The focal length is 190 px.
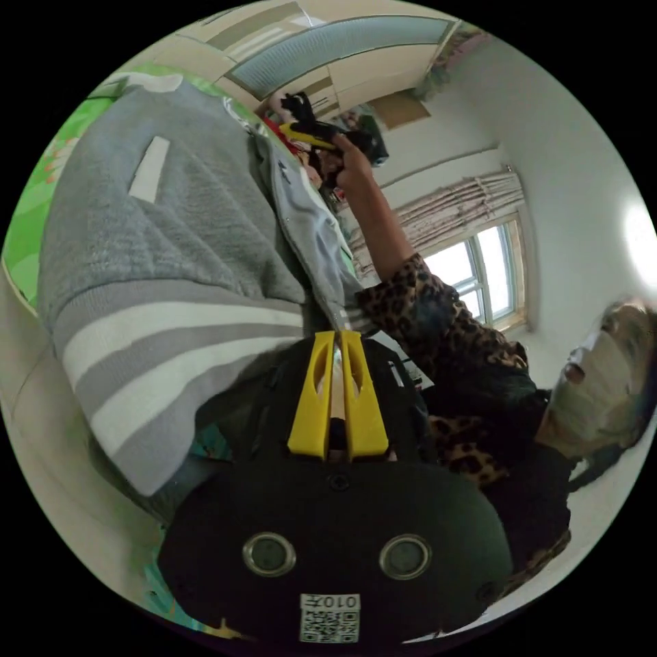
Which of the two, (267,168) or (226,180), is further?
(267,168)

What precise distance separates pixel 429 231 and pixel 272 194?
7.785 ft

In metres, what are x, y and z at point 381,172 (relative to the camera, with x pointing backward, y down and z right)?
(-1.824, -2.006, 0.633)

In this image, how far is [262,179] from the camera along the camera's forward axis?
27.3cm

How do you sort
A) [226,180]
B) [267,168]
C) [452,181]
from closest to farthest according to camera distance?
1. [226,180]
2. [267,168]
3. [452,181]

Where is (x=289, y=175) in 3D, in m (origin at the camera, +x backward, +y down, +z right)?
(-0.429, -0.454, -0.118)

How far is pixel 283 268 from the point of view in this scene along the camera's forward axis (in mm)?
188

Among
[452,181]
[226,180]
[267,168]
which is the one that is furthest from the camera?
[452,181]

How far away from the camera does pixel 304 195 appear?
471mm

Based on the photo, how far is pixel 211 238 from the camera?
132 mm

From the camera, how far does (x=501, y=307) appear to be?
281.2cm

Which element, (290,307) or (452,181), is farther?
(452,181)

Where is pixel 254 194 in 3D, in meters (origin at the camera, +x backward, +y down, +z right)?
(-0.220, -0.203, -0.109)

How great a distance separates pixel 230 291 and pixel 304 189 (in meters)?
0.577

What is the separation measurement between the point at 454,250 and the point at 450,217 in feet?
2.751

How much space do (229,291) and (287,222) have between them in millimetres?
163

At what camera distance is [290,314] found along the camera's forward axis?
0.679 ft

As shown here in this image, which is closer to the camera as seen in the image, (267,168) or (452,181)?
(267,168)

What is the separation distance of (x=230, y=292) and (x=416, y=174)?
8.912 ft

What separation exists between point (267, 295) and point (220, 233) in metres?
0.075

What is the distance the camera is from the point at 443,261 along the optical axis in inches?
103.26

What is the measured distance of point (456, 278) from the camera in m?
2.780

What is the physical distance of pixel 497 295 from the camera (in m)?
2.692
